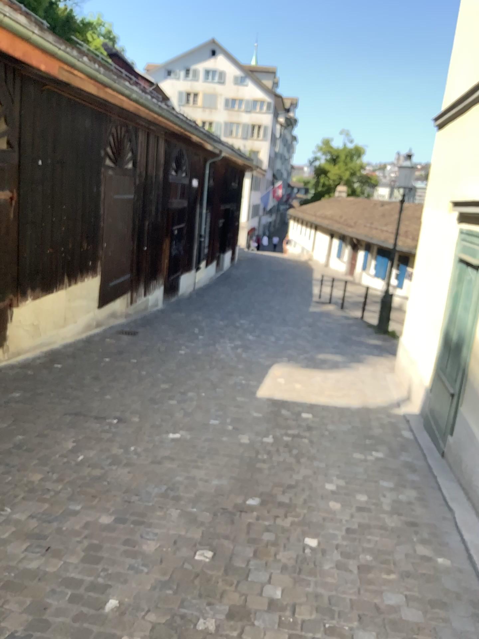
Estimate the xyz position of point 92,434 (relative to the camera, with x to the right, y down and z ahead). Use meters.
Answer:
(-1.20, 0.95, 4.36)

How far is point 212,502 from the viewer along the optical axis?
336 centimetres

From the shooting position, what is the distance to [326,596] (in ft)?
8.11

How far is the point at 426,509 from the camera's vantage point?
11.5ft

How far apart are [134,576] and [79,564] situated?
0.28 m

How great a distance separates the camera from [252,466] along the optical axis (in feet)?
13.1

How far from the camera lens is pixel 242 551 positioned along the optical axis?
9.18 feet

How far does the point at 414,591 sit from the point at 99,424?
9.55ft

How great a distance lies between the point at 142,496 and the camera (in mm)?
3336

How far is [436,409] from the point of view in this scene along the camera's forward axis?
15.8 ft

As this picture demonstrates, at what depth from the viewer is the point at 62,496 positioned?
128 inches

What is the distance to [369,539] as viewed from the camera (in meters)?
3.06

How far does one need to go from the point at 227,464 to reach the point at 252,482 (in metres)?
0.34

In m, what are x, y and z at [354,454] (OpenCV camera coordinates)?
(0.93, 1.12, 4.41)

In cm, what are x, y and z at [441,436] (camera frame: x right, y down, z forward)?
(170, 101, 454)
